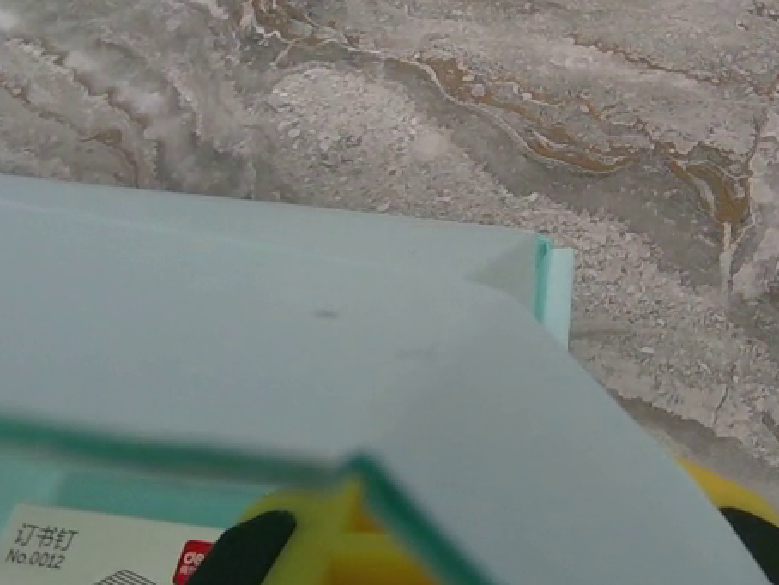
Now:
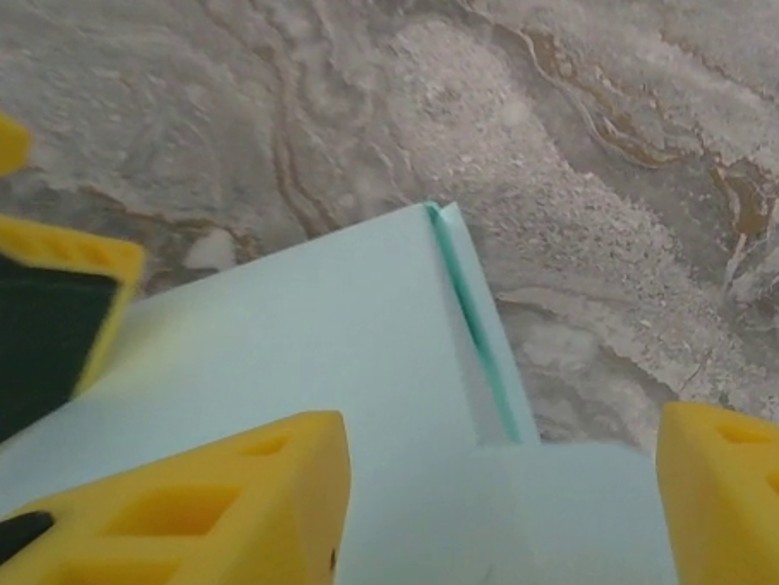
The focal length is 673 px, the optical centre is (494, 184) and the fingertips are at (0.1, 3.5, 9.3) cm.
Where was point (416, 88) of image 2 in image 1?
[305, 142]
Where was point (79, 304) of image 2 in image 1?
out of view
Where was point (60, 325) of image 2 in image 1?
out of view
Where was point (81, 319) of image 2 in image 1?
out of view
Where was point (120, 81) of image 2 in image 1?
out of view
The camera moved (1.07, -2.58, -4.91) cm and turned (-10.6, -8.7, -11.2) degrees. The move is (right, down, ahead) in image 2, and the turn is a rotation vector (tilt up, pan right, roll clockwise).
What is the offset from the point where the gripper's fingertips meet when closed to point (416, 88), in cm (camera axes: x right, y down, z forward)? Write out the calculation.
Same point in image 1: (305, 142)
Lens distortion: small
Corrected for the turn = (305, 142) rotated by (10.6, 8.7, 11.2) degrees = (431, -9)
Parallax in y = -9 - 88 = -97 px
Pixels from centre = -9 - 184 = -193 px
Depth = (focal length · move down - pixels from centre · move ahead) / parallax = (673 · (-2.58) - (-193) · (-4.91)) / (-97) = (-1736.34 - 947.63) / (-97) = -2683.97 / (-97) = 27.7 cm
Right of the camera = (x - centre x) · depth / focal length = (416 - 494) · 27.7 / 673 = -3.2 cm
Down from the camera = (y - centre y) · depth / focal length = (88 - 184) · 27.7 / 673 = -4.0 cm
From the fingertips = (right, down, depth) - fingertips = (-3.2, -4.0, 27.7) - (0.1, 3.5, 9.3) = (-3.3, -7.5, 18.4) cm
Would closing now pinch that exact spot? no
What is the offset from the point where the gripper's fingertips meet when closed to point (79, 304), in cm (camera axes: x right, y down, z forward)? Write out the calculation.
Same point in image 1: out of view, so can't triangulate
Depth by eye ≈ 15.1 cm
Right of the camera = (x - centre x) · depth / focal length = (79 - 494) · 15.1 / 673 = -9.3 cm
Down from the camera = (y - centre y) · depth / focal length = (304 - 184) · 15.1 / 673 = 2.7 cm
From the fingertips = (right, down, depth) - fingertips = (-9.3, 2.7, 15.1) - (0.1, 3.5, 9.3) = (-9.4, -0.8, 5.8) cm
Would closing now pinch that exact spot? no
